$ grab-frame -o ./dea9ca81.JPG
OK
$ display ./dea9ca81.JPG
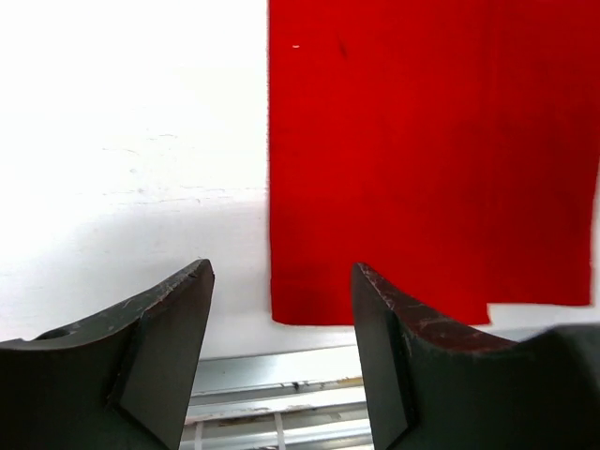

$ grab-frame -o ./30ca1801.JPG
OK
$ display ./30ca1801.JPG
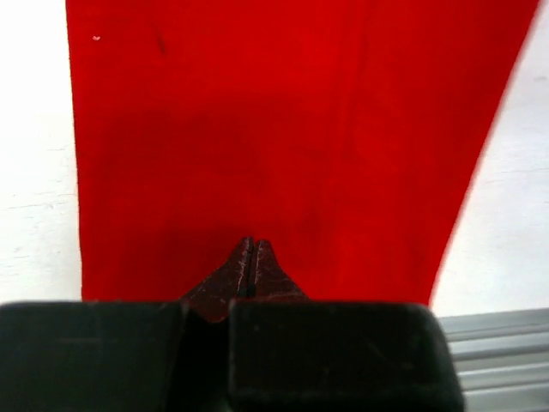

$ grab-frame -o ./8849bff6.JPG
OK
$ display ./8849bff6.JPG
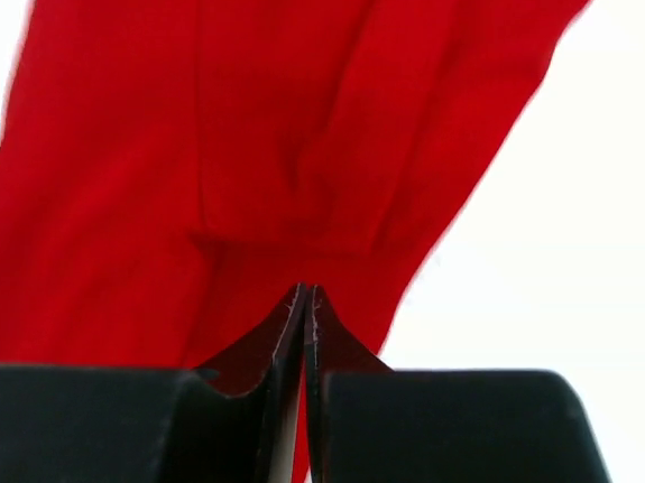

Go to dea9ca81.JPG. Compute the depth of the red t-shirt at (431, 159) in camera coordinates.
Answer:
roughly 20.2 cm
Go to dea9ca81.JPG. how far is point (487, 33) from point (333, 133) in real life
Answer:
roughly 9.9 cm
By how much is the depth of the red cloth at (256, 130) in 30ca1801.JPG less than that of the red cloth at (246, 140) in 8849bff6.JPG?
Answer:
4.4 cm
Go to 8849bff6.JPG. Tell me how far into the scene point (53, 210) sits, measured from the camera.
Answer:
roughly 20.7 cm
